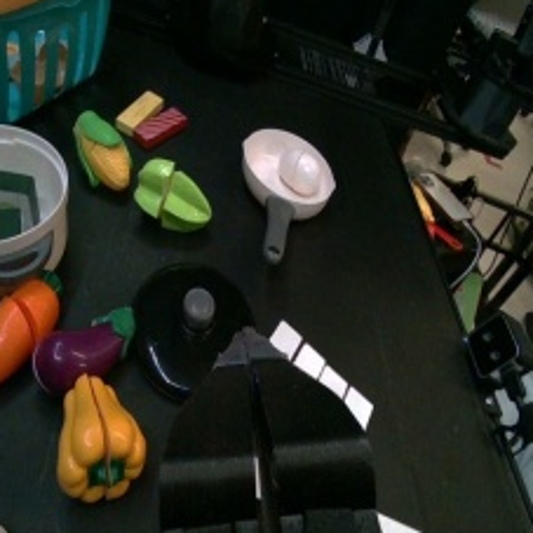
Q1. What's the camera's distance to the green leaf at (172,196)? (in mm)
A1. Roughly 364 mm.

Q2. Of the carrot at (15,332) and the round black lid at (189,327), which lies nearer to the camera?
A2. The carrot sits closer.

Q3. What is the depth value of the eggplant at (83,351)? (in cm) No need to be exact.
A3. It's roughly 25 cm from the lens.

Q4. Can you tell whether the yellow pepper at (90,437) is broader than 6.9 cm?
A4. no

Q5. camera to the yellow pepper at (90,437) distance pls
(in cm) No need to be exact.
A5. Its depth is about 21 cm.

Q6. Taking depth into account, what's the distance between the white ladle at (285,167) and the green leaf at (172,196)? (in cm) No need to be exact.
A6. 15 cm or so.

